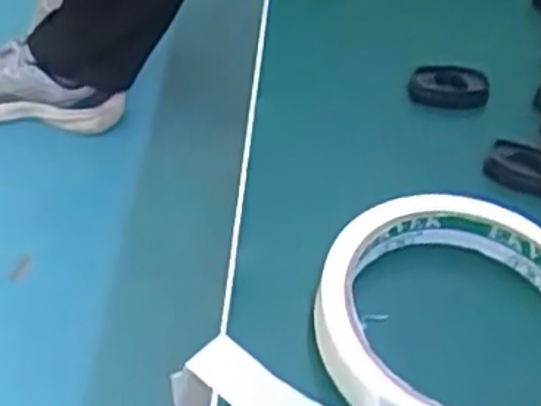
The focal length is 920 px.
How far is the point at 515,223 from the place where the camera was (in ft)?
1.06

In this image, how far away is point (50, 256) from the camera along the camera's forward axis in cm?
116.5

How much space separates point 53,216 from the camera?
1198 mm

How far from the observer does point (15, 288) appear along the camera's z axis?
113.9 cm

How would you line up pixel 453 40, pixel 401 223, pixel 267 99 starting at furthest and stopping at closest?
1. pixel 453 40
2. pixel 267 99
3. pixel 401 223

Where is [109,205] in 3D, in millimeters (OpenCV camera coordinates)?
(-212, 4, 1201)

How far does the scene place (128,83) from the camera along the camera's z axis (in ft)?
4.05

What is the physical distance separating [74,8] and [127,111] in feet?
0.52

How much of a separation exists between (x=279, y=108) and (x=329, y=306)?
118 millimetres

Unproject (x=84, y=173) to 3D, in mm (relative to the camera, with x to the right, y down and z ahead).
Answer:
(-253, -40, 1237)

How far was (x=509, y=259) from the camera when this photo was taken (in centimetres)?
32.5

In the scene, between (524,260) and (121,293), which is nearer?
(524,260)

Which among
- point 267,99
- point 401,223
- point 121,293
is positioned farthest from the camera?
point 121,293

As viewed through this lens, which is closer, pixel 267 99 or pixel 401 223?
pixel 401 223

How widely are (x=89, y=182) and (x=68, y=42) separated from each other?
0.19m

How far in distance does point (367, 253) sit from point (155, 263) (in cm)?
87.0

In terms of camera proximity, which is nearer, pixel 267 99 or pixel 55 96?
pixel 267 99

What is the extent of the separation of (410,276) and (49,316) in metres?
0.87

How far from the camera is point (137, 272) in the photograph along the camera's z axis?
1156mm

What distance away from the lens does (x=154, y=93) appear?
48.70 inches

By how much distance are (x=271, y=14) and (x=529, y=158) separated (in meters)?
0.13

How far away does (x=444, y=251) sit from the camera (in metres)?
0.33

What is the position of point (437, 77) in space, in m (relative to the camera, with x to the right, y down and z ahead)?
(0.068, -0.051, 0.382)
